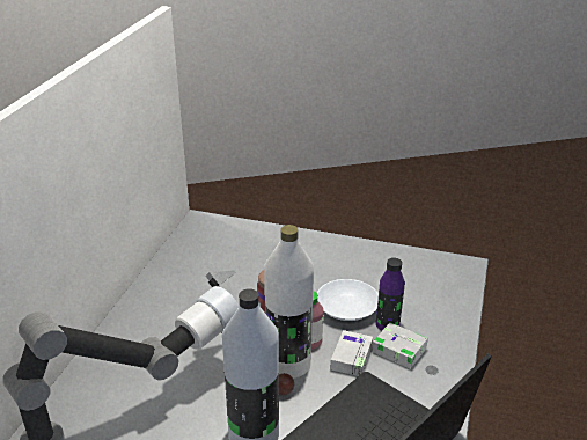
[INFO] the bottle at (x=390, y=294) distance to camera (meters): 1.42
[INFO] estimated depth of the laptop at (x=357, y=439) (meters): 1.21
[INFO] d(the surface at (x=329, y=402), the bottle at (x=390, y=294)) (meters): 0.26
